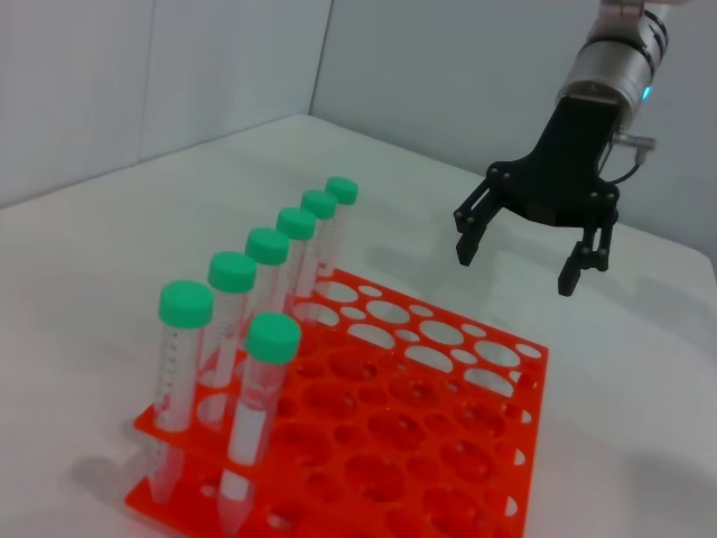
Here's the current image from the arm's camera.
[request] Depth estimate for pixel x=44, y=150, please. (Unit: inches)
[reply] Approx. 21.5 in
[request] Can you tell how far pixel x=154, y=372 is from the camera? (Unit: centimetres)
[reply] Approx. 40.8 cm
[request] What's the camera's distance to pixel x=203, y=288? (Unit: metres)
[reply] Approx. 0.277 m
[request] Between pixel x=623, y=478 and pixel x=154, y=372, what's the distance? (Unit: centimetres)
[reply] Approx. 29.7 cm
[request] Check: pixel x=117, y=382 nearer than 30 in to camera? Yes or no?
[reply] Yes
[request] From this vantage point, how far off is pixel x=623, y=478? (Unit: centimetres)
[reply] Approx. 43.3 cm
